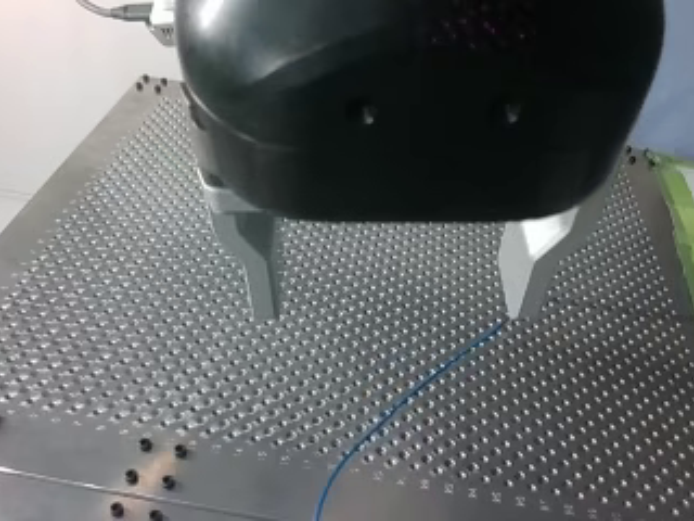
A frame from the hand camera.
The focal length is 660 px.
Q1. Estimate depth: the spot at (606, 276). Use inches.
A1. Approximately 31.1 in.

Q2. Please report the distance between the lens and the spot at (109, 211). Use inches.
A2. Approximately 31.3 in.

Q3. Tell me which of the spot at (83, 278) and the spot at (647, 189) sits nearer to the lens.
A3. The spot at (83, 278).

Q4. ok so the spot at (129, 480) and the spot at (196, 242), which one is further away from the camera in this shot
A4. The spot at (196, 242).

Q5. Find the depth of the spot at (116, 161). Use inches.
A5. Approximately 34.6 in.

Q6. how far is it the spot at (606, 276) to the spot at (129, 480)
Use inches.
A6. Approximately 22.6 in.

Q7. In three-dimensional space, how far apart are the spot at (116, 161) and the spot at (83, 278), in inches?
A7. Approximately 9.3 in.

